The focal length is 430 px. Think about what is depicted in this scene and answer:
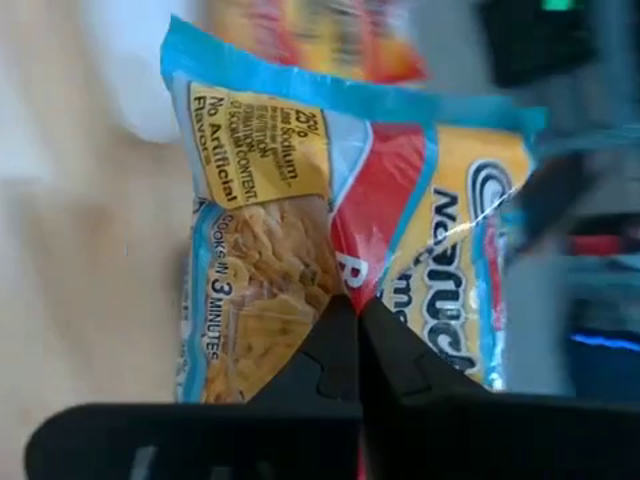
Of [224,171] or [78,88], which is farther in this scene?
[78,88]

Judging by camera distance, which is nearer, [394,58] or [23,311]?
[23,311]

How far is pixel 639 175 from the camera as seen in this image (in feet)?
8.756

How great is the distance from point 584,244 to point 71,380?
330.2cm

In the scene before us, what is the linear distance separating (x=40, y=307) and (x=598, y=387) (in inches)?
132.10

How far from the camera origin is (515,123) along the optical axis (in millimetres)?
131

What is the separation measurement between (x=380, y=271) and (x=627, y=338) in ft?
10.799

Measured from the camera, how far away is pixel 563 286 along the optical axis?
2882 mm

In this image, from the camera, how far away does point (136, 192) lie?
9.96 inches

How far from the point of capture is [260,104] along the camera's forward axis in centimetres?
11.5

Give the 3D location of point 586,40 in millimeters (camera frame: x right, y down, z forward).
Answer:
(1245, -935, 2042)

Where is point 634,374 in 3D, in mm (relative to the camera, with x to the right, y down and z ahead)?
(1909, 816, 2647)

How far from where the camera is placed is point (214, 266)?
0.114 meters

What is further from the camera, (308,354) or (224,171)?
(224,171)

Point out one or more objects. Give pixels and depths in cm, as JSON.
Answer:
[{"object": "blue-and-orange packet", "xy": [326, 212], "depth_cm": 10.8}]

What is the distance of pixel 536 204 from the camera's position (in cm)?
262.2

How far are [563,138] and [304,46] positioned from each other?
2711 mm

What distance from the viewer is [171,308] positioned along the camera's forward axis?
0.263 m
